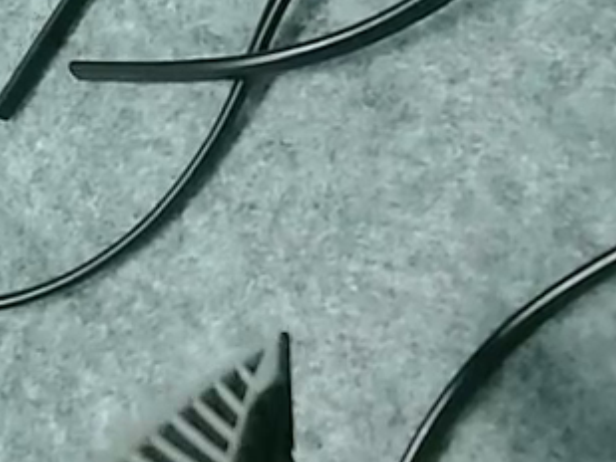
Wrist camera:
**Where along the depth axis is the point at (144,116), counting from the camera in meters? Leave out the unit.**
0.186

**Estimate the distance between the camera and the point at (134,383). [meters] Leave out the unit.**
0.175

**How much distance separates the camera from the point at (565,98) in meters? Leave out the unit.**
0.148

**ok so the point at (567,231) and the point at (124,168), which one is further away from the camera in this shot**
point at (124,168)

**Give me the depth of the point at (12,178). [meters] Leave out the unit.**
0.198

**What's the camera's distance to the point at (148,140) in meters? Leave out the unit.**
0.185

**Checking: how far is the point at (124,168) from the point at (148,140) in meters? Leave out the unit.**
0.008

